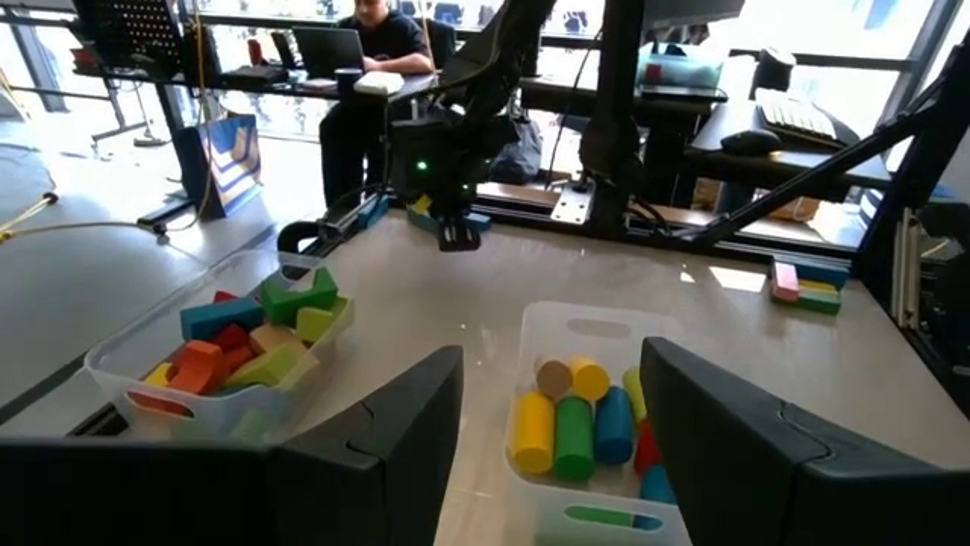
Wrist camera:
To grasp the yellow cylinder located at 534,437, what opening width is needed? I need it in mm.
30 mm.
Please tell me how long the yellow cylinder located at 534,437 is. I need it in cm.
6.3 cm.
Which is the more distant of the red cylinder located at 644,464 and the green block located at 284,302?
The green block.
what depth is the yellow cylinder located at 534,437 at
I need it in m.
0.370 m.
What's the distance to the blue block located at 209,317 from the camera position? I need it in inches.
16.4 in.
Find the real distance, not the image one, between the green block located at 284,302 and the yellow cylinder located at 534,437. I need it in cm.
24.2 cm.
